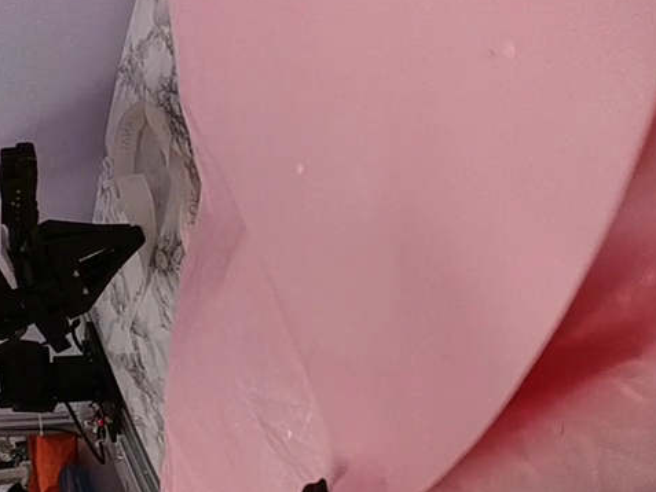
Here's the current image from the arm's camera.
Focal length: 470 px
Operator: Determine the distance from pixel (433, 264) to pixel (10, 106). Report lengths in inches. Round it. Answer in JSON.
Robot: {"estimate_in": 27}
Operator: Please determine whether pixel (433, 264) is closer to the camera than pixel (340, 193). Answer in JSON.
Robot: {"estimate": true}
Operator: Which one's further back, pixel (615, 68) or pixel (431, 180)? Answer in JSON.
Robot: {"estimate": "pixel (431, 180)"}
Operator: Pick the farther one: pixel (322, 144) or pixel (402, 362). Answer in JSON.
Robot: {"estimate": "pixel (322, 144)"}
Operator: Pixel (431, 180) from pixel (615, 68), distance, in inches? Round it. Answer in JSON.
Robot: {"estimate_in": 2}
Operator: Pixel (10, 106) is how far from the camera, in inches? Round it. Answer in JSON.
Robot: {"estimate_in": 22}
